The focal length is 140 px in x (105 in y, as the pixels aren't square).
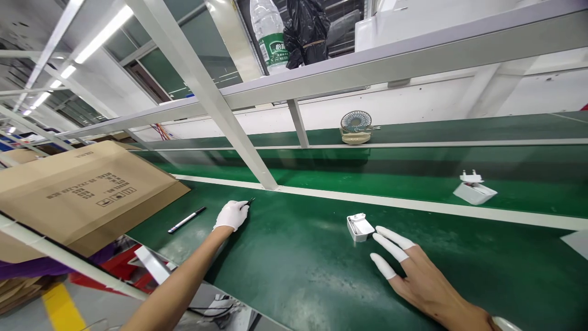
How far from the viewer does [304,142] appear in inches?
34.50

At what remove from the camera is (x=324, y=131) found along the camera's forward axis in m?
1.135

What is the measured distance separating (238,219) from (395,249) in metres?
0.401

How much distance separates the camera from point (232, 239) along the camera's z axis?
42.7cm

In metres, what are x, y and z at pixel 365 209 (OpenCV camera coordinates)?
(0.206, 0.167, 0.430)

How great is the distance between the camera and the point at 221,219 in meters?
0.443

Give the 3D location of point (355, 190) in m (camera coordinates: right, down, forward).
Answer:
(0.212, 0.115, 0.516)

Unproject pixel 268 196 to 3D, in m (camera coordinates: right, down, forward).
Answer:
(-0.110, 0.155, 0.567)

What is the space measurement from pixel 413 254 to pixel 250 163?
469mm

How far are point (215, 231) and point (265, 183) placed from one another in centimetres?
23.8

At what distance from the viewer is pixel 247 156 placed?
454mm

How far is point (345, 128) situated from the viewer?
2.682 ft

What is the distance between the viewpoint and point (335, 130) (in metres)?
1.083

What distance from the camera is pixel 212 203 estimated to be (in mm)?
616

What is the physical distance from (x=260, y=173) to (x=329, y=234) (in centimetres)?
32.4

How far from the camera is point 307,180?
610 mm
